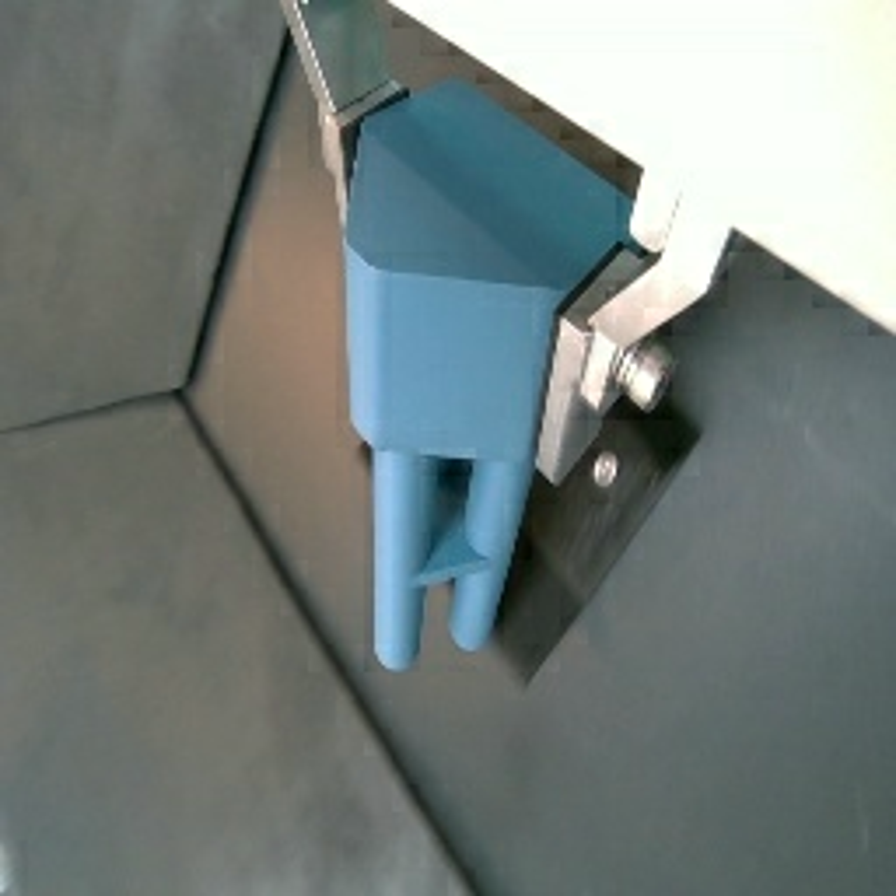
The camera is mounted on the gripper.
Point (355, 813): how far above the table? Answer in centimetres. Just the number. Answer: 3.0
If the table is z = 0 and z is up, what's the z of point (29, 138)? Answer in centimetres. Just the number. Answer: 8.8
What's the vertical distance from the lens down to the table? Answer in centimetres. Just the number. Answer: 24.4
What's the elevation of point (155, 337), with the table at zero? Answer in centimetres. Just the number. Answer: 2.4
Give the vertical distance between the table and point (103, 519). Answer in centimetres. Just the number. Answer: 6.1
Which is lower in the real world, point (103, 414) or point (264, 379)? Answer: point (264, 379)
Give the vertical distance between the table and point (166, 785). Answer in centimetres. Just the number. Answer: 8.6
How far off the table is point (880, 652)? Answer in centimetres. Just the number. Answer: 0.0
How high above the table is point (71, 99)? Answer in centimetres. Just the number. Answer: 7.5
